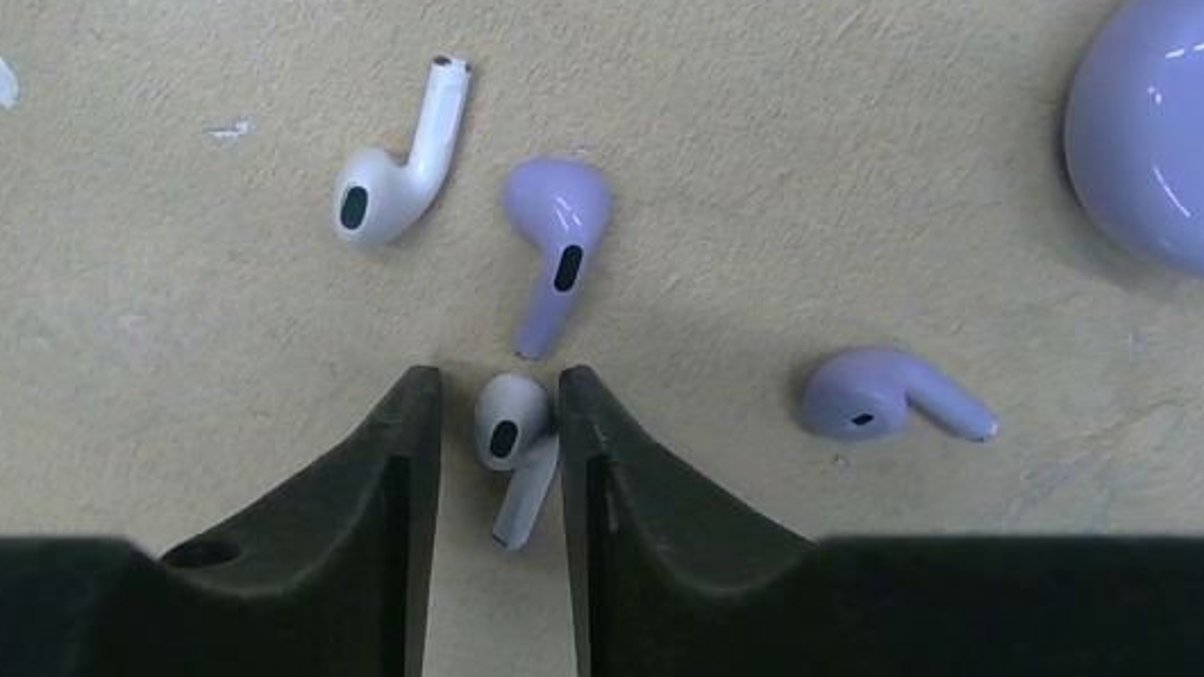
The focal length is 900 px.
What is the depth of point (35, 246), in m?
0.148
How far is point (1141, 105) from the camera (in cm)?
12.7
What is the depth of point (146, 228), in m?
0.147
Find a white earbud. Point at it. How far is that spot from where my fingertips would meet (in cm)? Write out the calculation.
Where the fingertips would meet: pixel (501, 386), depth: about 15.0 cm
White earbud: pixel (385, 198), depth: about 13.2 cm
Forward = object depth - fingertip depth = 13.2 - 15.0 = -1.8 cm
Right of the fingertips: about -1.7 cm
Down from the fingertips: about -2.9 cm
Total distance = sqrt(forward^2 + right^2 + down^2) = sqrt((-1.8)^2 + (-1.7)^2 + (-2.9)^2) = 3.8 cm
